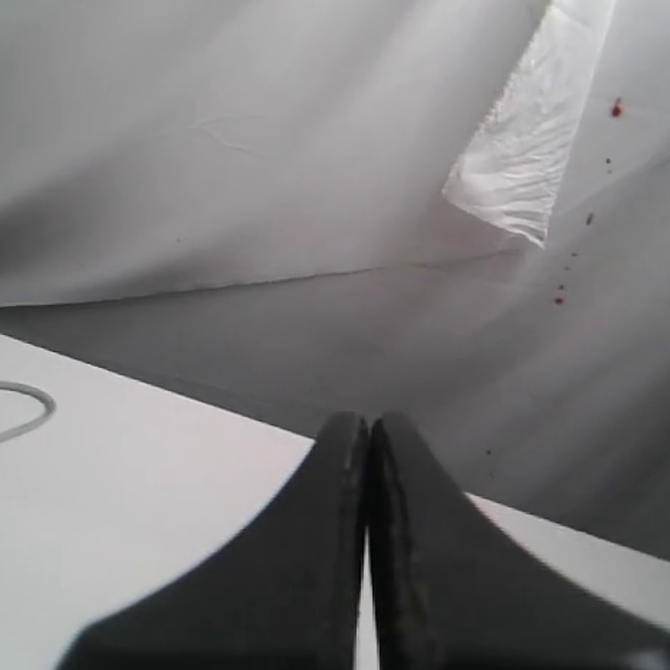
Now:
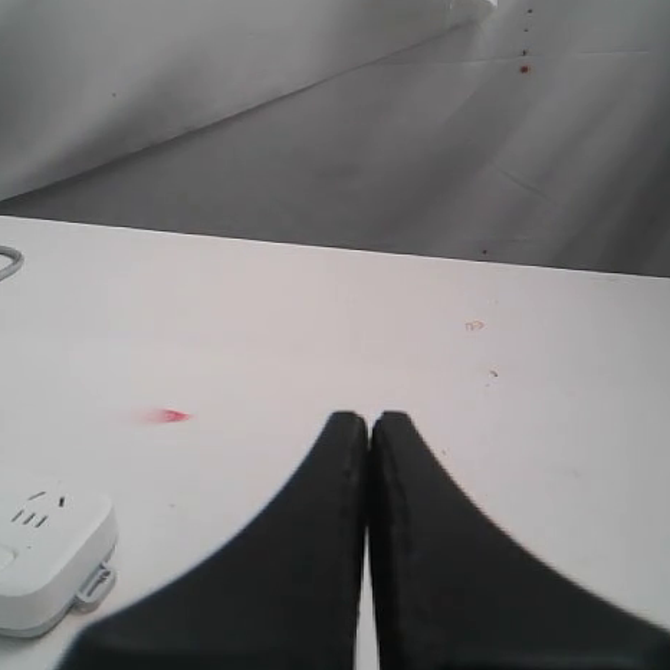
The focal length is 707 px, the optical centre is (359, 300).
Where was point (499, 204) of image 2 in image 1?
[511, 415]
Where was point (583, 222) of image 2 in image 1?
[588, 450]
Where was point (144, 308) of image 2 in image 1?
[152, 493]
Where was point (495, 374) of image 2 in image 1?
hidden
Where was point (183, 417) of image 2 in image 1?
hidden
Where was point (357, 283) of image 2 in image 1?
hidden
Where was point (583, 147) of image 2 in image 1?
[600, 383]
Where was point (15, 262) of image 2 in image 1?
[47, 411]
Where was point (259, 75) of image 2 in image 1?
[312, 252]
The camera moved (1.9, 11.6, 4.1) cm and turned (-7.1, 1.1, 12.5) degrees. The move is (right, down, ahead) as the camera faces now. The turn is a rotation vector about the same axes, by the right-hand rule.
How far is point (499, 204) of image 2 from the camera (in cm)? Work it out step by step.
In image 1: (511, 415)
Lens distortion: small
Corrected for the turn = (511, 415) rotated by (7.1, -1.1, -12.5) degrees = (507, 293)
Parallax in y = 293 - 204 = 89 px
Pixels from centre = 293 - 300 = -7 px
Depth = (focal length * move down - pixels from centre * move ahead) / parallax = (707 * 11.6 - (-7) * 4.1) / 89 = (8201.2 - (-28.7)) / 89 = 8229.9 / 89 = 92.5 cm
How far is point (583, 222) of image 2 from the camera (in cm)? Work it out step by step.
In image 1: (588, 450)
Lens distortion: small
Corrected for the turn = (588, 450) rotated by (7.1, -1.1, -12.5) degrees = (587, 310)
Parallax in y = 310 - 222 = 88 px
Pixels from centre = 310 - 300 = 10 px
Depth = (focal length * move down - pixels from centre * move ahead) / parallax = (707 * 11.6 - 10 * 4.1) / 88 = (8201.2 - 41) / 88 = 8160.2 / 88 = 92.7 cm
